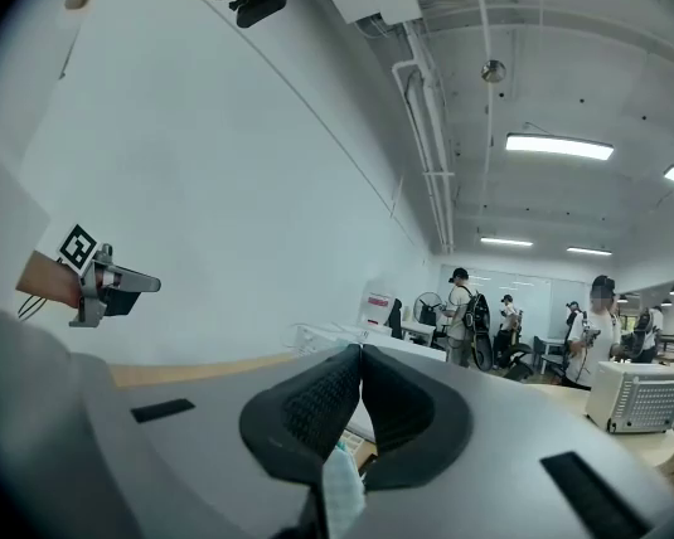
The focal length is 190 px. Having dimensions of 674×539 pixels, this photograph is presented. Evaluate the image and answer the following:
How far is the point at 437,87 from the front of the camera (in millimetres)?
1163

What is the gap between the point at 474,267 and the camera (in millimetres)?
4287

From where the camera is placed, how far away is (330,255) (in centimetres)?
139.5

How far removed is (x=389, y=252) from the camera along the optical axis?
2.33 m

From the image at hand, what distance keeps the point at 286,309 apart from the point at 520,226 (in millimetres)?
5760

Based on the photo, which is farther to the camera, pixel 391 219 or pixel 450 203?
pixel 450 203

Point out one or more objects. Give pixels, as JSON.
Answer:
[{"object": "pouch", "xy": [339, 493]}]

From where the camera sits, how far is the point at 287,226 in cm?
103.8

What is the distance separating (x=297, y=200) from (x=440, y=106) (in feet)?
5.53

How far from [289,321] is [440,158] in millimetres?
2209

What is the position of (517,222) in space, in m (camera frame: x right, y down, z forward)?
(4.591, -1.138, 3.513)

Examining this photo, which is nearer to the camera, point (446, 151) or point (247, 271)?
point (247, 271)

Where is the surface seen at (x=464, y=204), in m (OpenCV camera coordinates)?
(3.163, -1.598, 3.938)

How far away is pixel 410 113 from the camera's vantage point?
1311 millimetres

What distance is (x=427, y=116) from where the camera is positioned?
4.528 feet

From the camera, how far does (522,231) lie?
3.51 metres

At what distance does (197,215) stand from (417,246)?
140.67 inches

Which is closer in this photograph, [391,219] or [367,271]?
[367,271]
